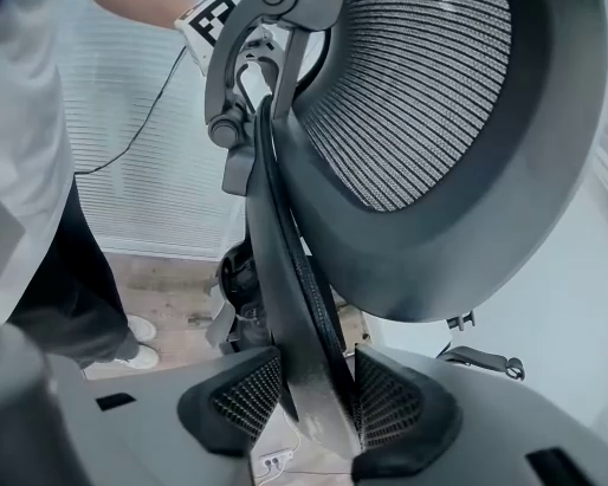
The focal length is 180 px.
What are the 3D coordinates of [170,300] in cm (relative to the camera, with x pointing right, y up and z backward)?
(-76.2, -31.2, -87.0)

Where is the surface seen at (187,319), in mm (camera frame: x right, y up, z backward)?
(-666, -418, -871)

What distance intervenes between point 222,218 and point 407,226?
896 mm

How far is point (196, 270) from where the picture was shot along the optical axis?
1042 millimetres

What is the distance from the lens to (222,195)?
2.535 feet

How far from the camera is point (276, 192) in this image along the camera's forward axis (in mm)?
129

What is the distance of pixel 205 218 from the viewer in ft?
2.726

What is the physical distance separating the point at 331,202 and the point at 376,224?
33 millimetres

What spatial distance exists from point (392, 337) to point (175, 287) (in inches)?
44.01

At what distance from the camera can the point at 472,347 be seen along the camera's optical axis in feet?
4.111

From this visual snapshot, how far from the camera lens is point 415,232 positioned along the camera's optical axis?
91mm

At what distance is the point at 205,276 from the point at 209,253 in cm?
15.9

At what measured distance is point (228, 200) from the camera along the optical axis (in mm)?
787

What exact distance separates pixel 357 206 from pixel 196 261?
1.207 m

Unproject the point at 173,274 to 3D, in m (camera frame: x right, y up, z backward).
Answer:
(-0.790, -0.178, -0.951)

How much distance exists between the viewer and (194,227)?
85.7cm

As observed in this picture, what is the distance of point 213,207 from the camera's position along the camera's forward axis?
796 millimetres

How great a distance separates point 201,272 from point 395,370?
47.75 inches
